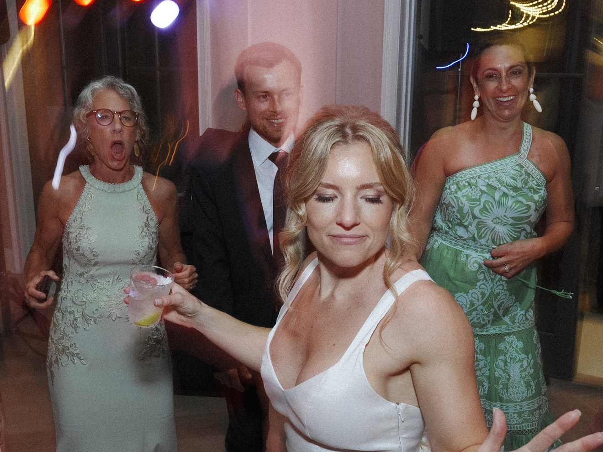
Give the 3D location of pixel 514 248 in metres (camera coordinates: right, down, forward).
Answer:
(0.53, 0.06, 1.64)

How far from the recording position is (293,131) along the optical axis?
5.26 feet

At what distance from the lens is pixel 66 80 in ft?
5.83

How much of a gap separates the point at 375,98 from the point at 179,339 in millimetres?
897

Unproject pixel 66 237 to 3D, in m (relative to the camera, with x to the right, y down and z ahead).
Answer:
(-0.50, 0.03, 1.47)

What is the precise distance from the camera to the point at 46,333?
7.54 feet

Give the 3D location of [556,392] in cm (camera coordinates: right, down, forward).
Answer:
(100, 65, 253)

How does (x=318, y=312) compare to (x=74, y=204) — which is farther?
(x=74, y=204)

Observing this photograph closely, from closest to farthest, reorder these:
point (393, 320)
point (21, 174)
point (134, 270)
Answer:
point (393, 320), point (134, 270), point (21, 174)

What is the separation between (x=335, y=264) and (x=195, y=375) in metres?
1.25

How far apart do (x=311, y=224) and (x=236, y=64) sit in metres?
0.75

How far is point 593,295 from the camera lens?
2857 mm

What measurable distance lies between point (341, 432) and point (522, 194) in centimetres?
94

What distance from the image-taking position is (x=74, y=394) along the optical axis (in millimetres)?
1492

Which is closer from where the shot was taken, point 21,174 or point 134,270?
point 134,270

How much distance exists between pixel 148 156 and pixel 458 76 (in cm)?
103

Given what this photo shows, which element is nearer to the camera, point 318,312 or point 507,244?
point 318,312

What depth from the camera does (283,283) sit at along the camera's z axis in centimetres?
117

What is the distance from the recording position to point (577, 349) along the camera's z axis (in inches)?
101

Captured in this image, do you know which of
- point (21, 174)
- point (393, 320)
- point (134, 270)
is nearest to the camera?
point (393, 320)

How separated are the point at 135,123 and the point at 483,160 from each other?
818mm

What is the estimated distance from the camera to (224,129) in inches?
64.9

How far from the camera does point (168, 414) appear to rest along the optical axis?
158 cm
